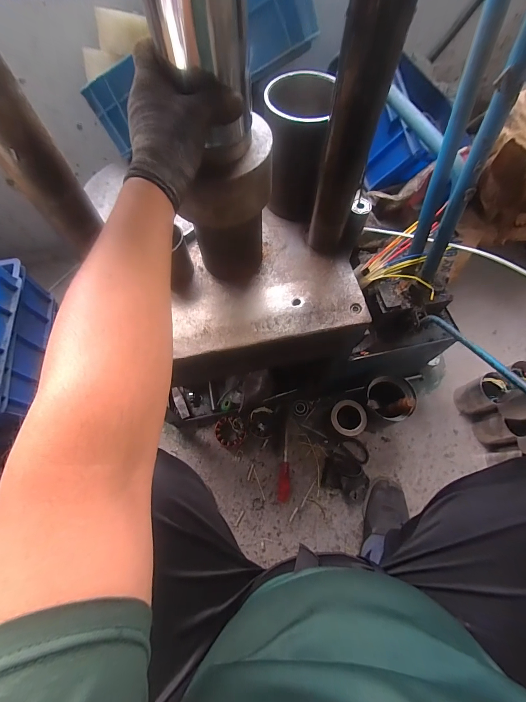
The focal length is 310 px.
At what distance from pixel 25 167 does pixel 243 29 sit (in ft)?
0.892

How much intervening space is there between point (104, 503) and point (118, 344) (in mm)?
97

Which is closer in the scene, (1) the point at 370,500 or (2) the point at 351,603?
(2) the point at 351,603

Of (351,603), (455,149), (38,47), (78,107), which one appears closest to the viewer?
(351,603)

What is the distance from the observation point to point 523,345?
101.3cm

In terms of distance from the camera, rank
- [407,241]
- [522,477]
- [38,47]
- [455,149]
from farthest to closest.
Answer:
[38,47], [407,241], [455,149], [522,477]

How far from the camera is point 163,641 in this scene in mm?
337

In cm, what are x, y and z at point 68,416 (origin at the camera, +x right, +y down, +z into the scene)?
(-10.9, 3.6, 17.2)

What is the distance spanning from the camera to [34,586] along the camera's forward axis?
0.479ft

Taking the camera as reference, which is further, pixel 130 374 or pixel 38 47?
pixel 38 47

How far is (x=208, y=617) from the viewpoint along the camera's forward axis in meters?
0.376

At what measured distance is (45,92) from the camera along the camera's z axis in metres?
0.764

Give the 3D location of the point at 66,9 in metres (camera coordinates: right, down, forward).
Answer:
(-0.426, -0.740, 0.664)

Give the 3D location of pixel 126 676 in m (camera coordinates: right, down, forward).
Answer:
(-0.069, 0.163, 0.154)

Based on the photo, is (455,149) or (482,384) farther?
(482,384)

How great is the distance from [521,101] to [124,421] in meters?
1.069

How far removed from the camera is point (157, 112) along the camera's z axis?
0.936ft

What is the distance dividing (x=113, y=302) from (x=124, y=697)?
22.0cm

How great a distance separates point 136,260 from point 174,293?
0.309 m

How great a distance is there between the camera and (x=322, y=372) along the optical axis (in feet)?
2.961

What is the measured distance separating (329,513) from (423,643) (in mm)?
548

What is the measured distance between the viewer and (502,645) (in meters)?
0.354

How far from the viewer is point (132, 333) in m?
0.214
